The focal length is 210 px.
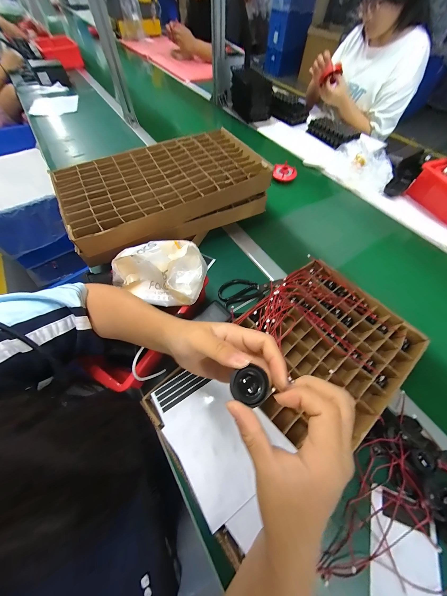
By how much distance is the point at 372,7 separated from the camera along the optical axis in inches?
31.59

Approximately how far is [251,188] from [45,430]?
0.514m

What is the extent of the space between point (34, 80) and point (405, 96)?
69.72 inches

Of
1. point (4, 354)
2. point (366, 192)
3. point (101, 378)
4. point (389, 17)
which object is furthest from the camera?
point (389, 17)

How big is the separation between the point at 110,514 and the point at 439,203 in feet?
3.168

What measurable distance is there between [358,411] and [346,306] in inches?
7.25

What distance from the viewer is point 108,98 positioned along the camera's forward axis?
1.027 m

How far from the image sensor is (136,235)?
0.408 meters

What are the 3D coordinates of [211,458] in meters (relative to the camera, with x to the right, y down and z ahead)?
(-0.017, 0.222, 0.284)

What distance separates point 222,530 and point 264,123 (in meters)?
1.310

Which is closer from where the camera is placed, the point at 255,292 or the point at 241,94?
the point at 255,292

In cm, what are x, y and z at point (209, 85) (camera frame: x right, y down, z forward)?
(-8.3, -129.7, 125.6)

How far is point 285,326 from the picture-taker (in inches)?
15.02

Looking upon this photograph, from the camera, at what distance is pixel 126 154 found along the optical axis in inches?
18.92

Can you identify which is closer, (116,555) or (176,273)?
(116,555)

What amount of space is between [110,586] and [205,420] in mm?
163

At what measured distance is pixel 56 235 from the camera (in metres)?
0.970

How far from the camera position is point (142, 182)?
44.2 centimetres

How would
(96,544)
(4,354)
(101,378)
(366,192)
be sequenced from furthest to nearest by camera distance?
(366,192)
(101,378)
(4,354)
(96,544)

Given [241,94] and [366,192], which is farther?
[241,94]

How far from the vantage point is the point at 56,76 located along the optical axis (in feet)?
3.314

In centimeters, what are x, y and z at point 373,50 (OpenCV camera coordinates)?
(69.7, -115.0, 95.8)

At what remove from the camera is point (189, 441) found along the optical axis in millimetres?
295
